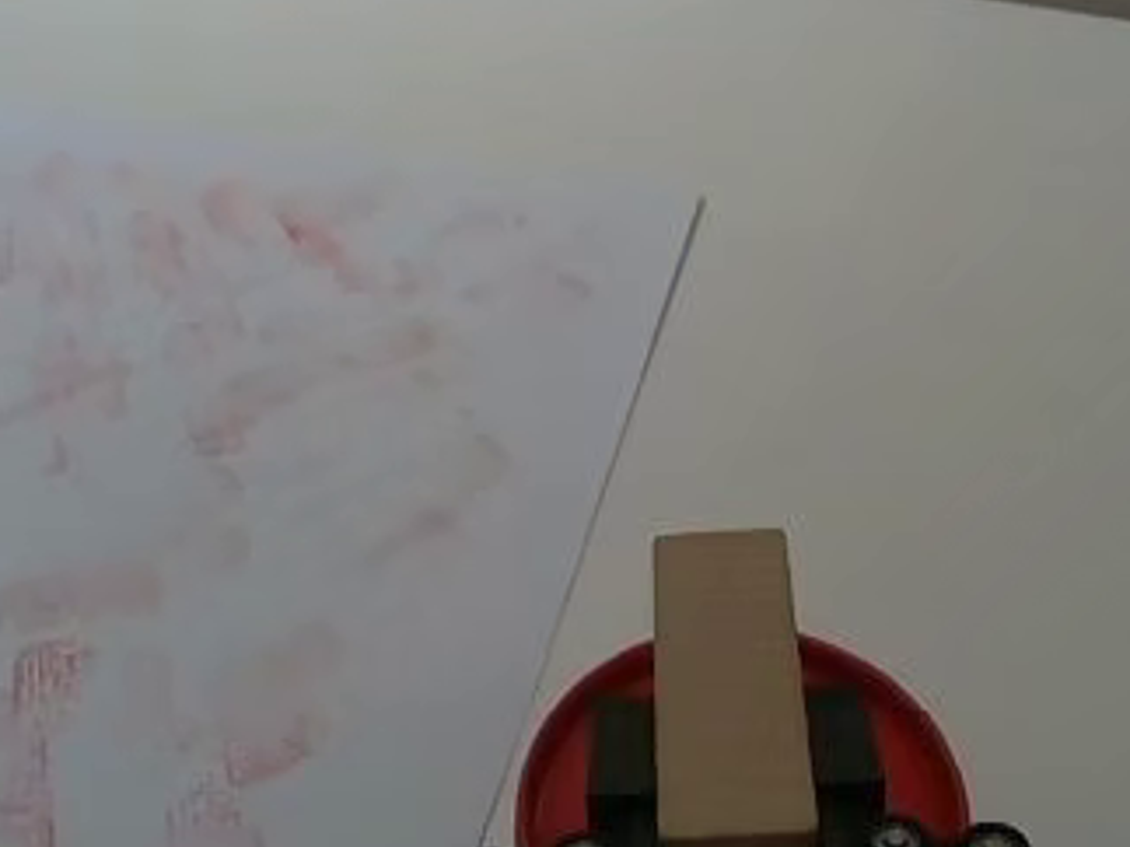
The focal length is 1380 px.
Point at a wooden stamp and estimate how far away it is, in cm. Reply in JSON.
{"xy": [732, 729], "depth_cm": 16.2}
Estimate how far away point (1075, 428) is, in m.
0.274
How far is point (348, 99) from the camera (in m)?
0.364
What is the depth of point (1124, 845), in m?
0.205
